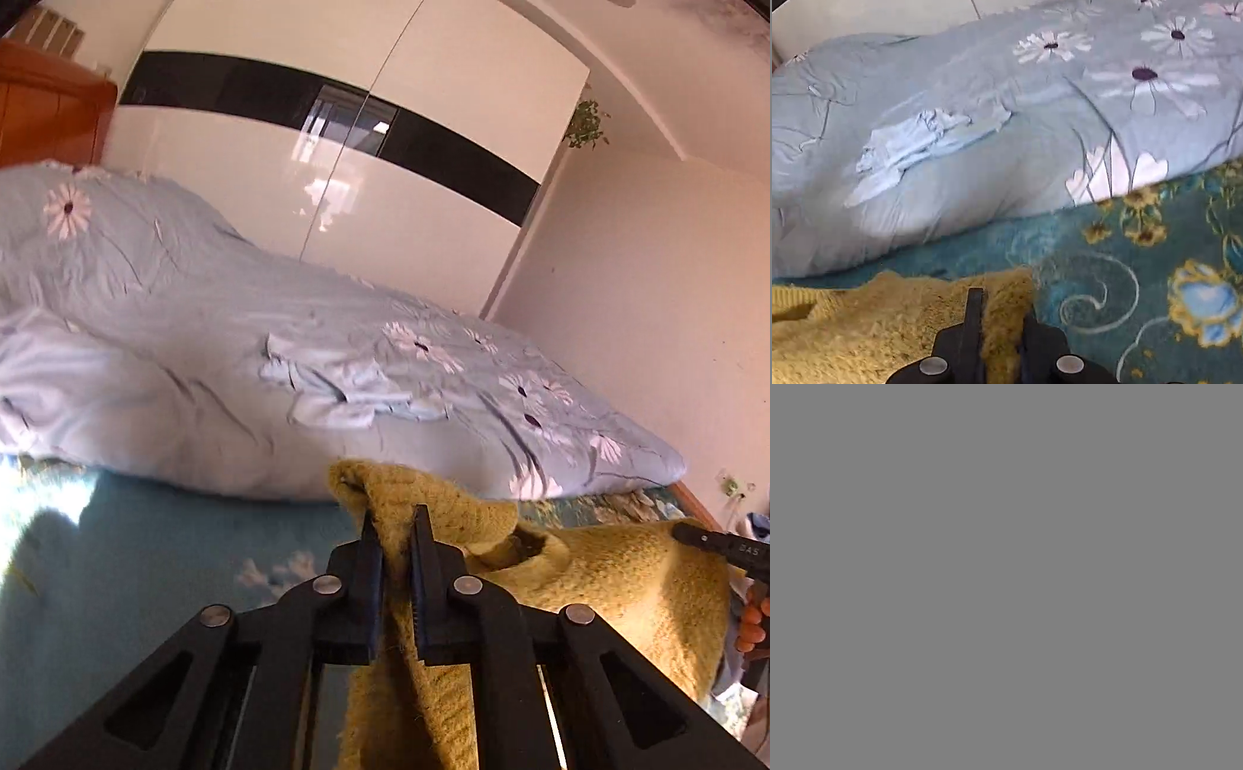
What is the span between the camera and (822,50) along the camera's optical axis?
116.2cm

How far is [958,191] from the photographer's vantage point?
433 millimetres

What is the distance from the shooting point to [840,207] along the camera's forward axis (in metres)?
0.50

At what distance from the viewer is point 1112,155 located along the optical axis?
15.20 inches

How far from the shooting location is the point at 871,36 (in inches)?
51.37

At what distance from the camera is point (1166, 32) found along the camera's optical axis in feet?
1.99

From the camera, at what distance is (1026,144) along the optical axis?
1.471 ft

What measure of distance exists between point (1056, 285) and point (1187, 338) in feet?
0.45

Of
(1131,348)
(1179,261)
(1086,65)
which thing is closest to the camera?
(1131,348)

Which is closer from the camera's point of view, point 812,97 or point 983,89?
point 983,89

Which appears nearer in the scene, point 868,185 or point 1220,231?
point 1220,231

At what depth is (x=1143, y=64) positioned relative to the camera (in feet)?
1.62

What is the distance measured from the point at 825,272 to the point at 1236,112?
59.8cm

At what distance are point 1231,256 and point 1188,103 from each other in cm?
19.6

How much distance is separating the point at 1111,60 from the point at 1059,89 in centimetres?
14.9

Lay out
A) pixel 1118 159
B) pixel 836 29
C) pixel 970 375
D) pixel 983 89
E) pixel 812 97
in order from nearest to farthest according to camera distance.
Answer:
1. pixel 970 375
2. pixel 1118 159
3. pixel 983 89
4. pixel 812 97
5. pixel 836 29

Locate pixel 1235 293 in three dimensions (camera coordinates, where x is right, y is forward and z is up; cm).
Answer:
(19.8, 24.5, -8.5)

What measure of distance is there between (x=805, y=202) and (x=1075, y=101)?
48.1 cm

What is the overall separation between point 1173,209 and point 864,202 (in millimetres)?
410

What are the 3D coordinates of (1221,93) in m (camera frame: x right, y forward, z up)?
(0.268, 0.364, 0.125)

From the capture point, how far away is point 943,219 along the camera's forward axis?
426 mm

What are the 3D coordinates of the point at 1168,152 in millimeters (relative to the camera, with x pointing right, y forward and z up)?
(179, 357, 45)

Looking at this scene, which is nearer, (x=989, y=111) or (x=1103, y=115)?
(x=1103, y=115)
